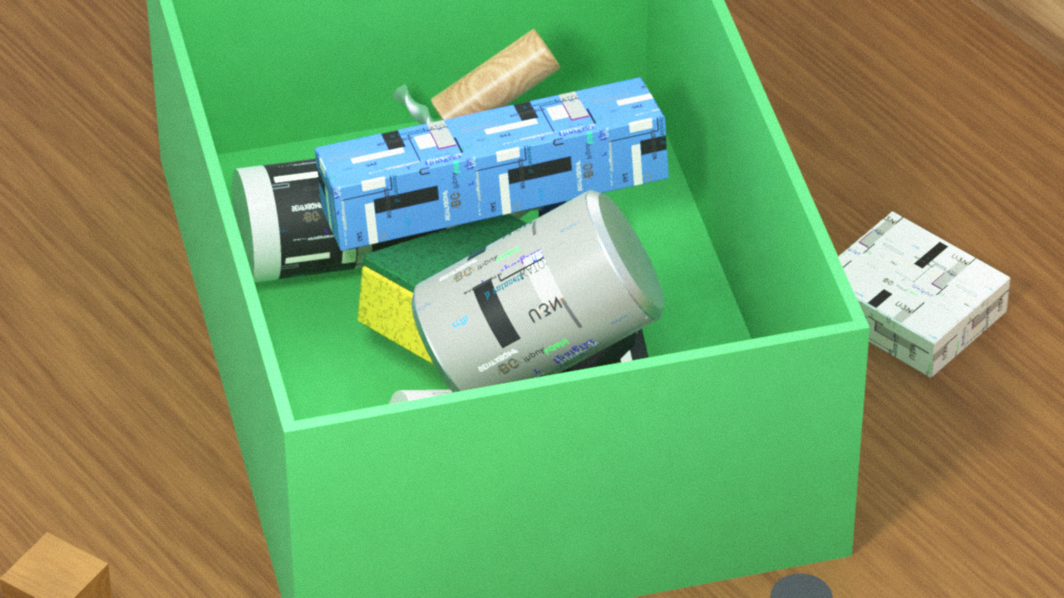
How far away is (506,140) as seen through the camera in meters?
2.188

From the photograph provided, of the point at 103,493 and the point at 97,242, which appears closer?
the point at 103,493

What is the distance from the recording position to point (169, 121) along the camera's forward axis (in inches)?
90.21

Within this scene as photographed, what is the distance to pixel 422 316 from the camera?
203.5 cm

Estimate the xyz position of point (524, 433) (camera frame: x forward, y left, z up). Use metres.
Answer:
(2.029, 0.004, -0.068)

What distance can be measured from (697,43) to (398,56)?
19.2 centimetres

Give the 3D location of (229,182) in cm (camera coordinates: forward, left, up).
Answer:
(236.5, 17.6, 6.8)

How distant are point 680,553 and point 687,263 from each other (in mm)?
248

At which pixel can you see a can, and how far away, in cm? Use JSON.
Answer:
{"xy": [539, 297], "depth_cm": 201.5}

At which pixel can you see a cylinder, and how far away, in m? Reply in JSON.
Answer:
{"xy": [499, 79], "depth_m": 2.246}

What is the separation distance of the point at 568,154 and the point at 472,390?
229mm

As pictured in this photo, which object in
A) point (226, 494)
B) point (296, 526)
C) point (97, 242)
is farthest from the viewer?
point (97, 242)

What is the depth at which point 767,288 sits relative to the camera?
2211 millimetres

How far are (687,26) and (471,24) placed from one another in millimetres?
141

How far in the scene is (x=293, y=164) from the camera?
7.402 feet

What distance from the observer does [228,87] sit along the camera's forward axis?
234.9 centimetres

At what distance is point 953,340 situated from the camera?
7.384 feet

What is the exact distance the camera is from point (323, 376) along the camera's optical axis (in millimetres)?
2249
